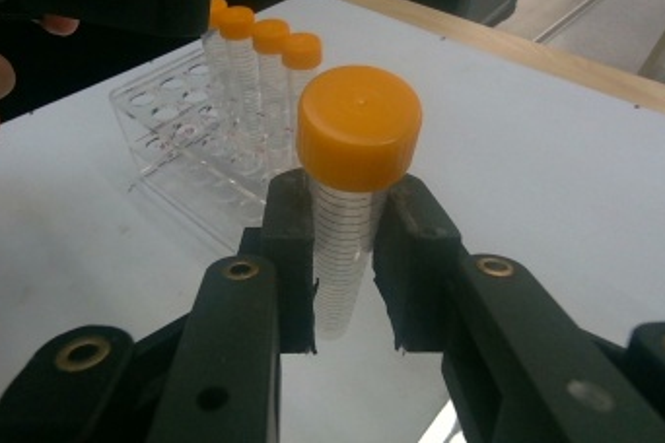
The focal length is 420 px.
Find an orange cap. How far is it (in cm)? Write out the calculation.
Location: (302, 43)
Edge pixels: (282, 51), (321, 51)
Size in pixels = 321 - 282 = 39 px
Physical size ~ 2.0 cm
Depth = focal length * physical size / size in pixels = 420 * 2.0 / 39 = 21.5 cm
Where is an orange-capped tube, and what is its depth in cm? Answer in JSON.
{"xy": [372, 154], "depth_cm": 6.8}
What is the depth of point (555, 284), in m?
0.257
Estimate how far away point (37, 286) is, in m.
0.259
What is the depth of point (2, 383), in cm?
22.1
